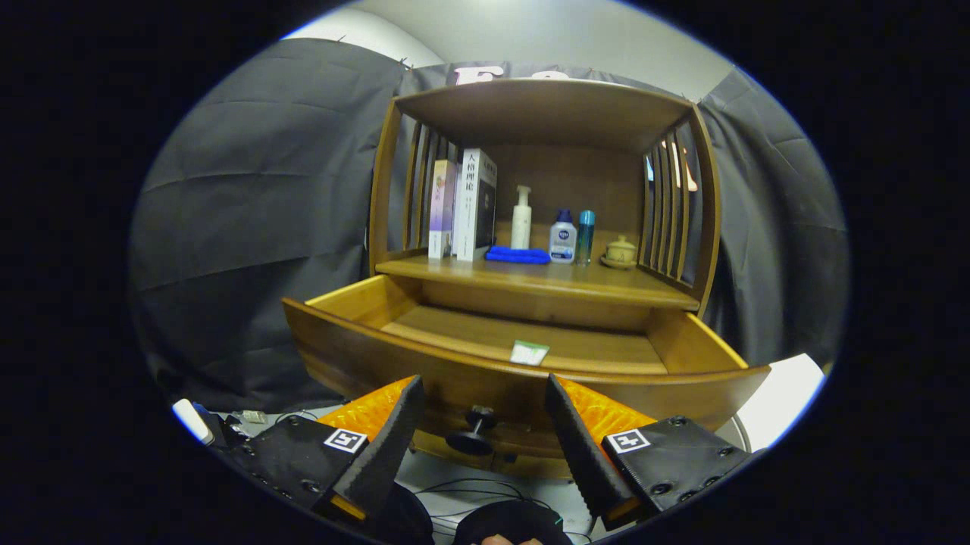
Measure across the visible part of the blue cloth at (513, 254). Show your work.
Physical size ≈ 13.4 cm
Edges: (487, 253), (549, 257)
Apparent size = √((549 − 487)² + (257 − 253)²) = 62 px
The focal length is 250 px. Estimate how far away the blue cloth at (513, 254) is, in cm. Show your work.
Distance = focal length × physical size / apparent size = 250 × 13.4 / 62 = 54.0 cm
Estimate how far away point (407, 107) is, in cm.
37.5
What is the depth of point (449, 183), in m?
0.493
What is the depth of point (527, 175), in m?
0.644
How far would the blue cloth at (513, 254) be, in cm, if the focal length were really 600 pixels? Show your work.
Distance = focal length × physical size / apparent size = 600 × 13.4 / 62 = 129.7 cm
